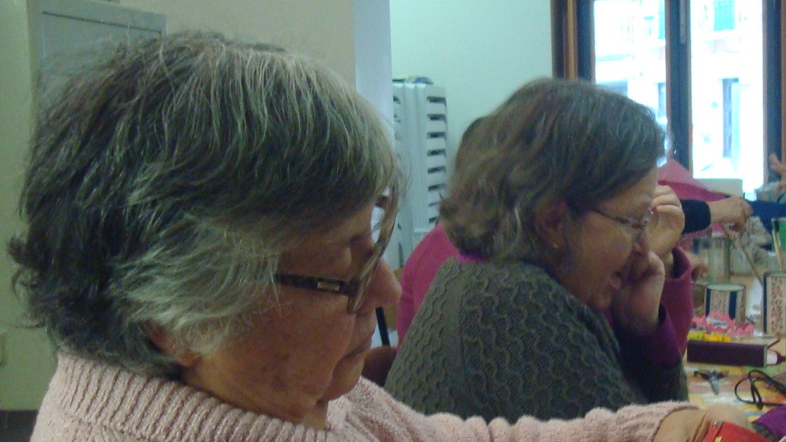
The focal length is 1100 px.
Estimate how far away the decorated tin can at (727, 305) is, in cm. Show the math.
Edges: (705, 302), (745, 302)
Actual size ≈ 10.1 cm
Apparent size = 745 - 705 = 40 px
Depth = focal length · actual size / apparent size = 1100 · 10.1 / 40 = 277.8 cm
